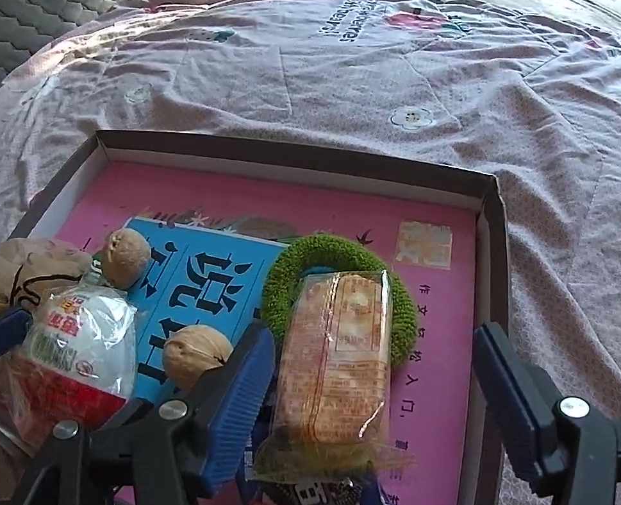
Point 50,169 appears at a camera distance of 30.8 cm.
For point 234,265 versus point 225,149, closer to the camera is point 234,265.
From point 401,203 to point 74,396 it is 20.8 cm.
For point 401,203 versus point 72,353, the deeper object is point 401,203.
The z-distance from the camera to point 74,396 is 12.7 cm.
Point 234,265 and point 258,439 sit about 10.7 cm from each other.
